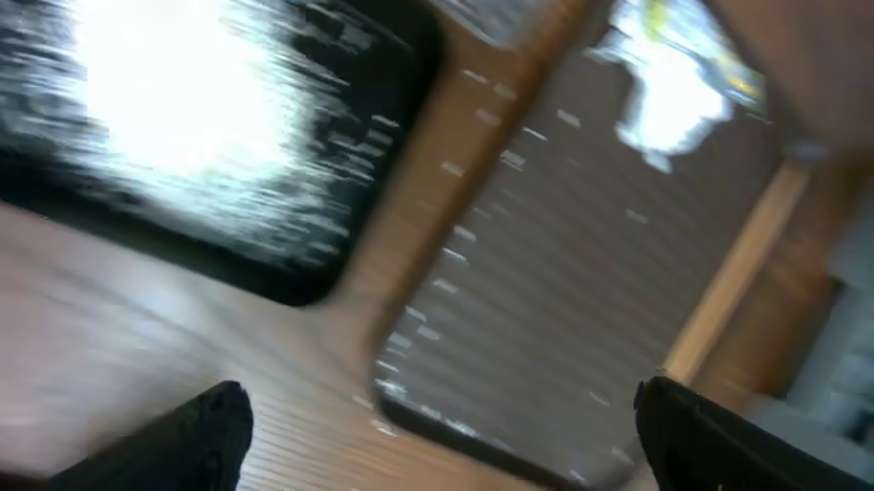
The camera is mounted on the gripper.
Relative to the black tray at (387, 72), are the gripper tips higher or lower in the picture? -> lower
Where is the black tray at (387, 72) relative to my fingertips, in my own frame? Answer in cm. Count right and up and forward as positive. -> (-3.4, 4.7, 23.2)
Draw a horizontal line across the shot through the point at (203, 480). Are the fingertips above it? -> yes
